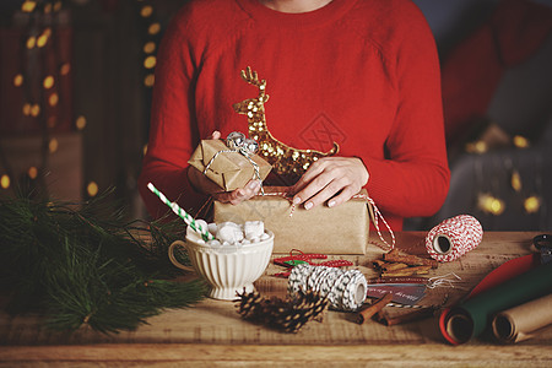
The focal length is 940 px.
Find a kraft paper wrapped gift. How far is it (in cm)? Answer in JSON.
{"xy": [304, 222], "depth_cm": 137.3}
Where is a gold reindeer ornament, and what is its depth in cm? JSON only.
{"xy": [265, 138], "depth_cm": 146.2}
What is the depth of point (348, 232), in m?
1.373
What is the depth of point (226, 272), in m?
1.186
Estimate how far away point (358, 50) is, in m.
1.663
